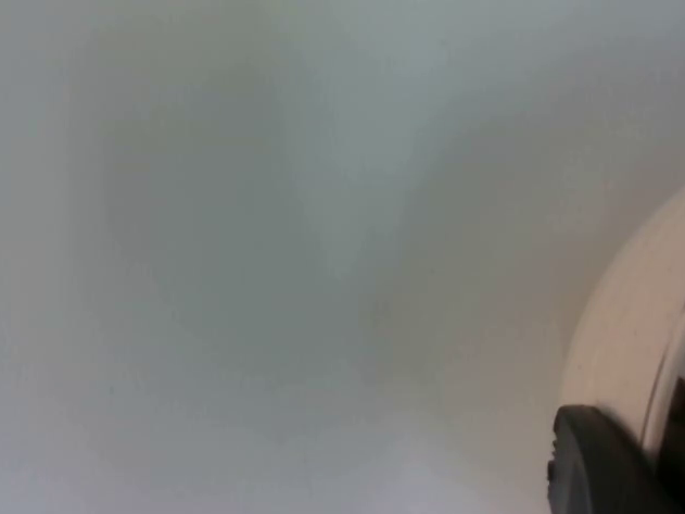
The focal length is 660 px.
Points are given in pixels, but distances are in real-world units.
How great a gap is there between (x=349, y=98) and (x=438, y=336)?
6.9cm

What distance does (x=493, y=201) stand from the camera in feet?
0.602

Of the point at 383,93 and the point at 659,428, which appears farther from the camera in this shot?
the point at 383,93

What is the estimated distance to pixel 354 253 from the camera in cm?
17.9

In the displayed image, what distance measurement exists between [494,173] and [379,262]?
0.040 meters

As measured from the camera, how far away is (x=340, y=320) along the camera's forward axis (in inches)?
7.02

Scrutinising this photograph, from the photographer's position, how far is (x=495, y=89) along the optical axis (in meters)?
0.185

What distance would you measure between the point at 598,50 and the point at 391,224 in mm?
76

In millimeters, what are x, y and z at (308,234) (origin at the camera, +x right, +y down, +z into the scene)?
(-9, -6, 178)

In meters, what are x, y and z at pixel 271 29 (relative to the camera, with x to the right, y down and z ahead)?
(-0.019, -0.060, 0.179)

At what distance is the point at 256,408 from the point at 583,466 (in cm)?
9.8

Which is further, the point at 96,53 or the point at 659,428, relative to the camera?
the point at 96,53

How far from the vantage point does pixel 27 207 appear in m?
0.172

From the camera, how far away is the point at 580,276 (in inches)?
7.29

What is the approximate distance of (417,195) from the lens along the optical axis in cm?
18.1

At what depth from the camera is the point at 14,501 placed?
16.9 centimetres

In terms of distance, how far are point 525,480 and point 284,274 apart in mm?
87

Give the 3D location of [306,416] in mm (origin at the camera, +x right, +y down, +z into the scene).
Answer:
(-10, 43, 177)

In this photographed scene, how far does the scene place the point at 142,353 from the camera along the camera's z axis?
17.3 cm

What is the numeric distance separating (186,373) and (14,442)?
0.149ft
